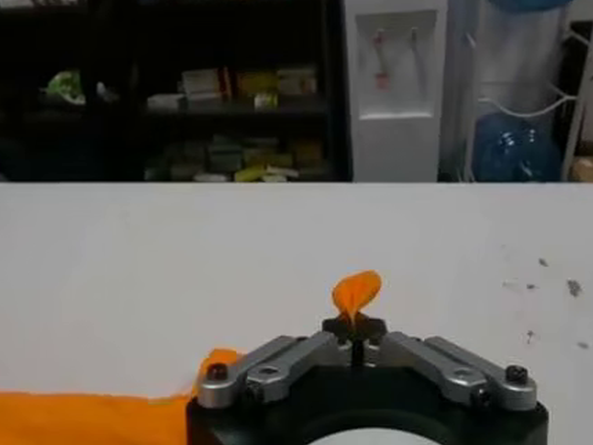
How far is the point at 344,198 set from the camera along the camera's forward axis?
43.9 cm

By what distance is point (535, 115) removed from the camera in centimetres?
149.9

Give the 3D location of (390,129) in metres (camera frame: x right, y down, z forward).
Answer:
(0.315, -0.311, 1.486)

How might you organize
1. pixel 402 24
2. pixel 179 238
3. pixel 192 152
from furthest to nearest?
pixel 192 152, pixel 402 24, pixel 179 238

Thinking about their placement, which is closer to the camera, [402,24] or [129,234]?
[129,234]

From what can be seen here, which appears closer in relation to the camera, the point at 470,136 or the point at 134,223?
the point at 134,223

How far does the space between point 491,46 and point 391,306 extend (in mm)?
1628

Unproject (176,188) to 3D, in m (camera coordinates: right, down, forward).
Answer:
(-0.129, -0.037, 0.500)

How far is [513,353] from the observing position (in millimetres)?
269

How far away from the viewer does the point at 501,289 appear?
1.031ft

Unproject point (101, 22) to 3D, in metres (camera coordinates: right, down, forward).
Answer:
(-0.453, -0.466, 1.078)

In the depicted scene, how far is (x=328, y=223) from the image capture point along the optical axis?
409mm

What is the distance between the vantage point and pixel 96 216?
46.8 cm

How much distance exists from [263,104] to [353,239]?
1.32 m

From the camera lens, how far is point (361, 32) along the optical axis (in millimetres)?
1333

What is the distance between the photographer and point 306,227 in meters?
0.41

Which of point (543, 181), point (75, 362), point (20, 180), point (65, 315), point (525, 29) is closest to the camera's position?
point (75, 362)

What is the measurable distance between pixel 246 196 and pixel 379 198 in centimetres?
13.4

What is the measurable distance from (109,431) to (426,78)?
136.5cm

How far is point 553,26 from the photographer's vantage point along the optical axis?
5.060ft

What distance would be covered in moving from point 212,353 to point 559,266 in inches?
10.15

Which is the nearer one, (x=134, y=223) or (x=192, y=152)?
(x=134, y=223)

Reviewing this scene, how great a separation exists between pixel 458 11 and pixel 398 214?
134.5 cm
